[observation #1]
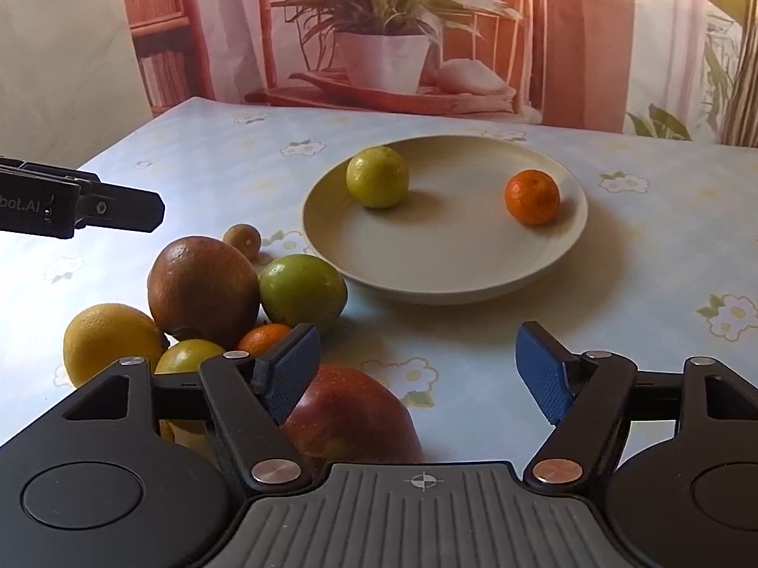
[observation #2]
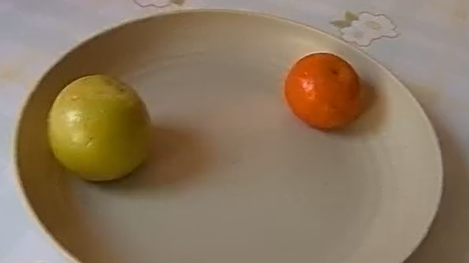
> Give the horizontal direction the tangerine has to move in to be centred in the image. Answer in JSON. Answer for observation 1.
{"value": "left"}
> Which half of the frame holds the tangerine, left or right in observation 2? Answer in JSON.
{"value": "right"}
